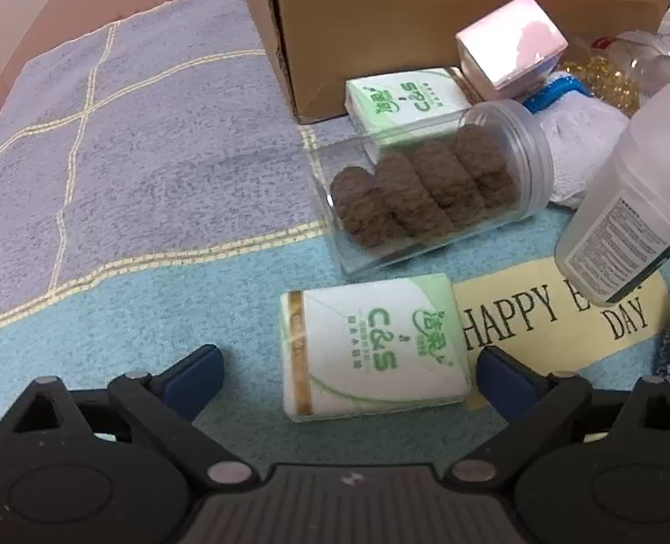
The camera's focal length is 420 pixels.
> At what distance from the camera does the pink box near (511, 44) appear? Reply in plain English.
I'd estimate 13 cm.
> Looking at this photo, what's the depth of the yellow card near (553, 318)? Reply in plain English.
I'd say 15 cm.
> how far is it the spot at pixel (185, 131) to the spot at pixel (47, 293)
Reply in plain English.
Close to 11 cm.
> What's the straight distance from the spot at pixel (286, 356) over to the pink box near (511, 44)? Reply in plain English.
Around 14 cm.
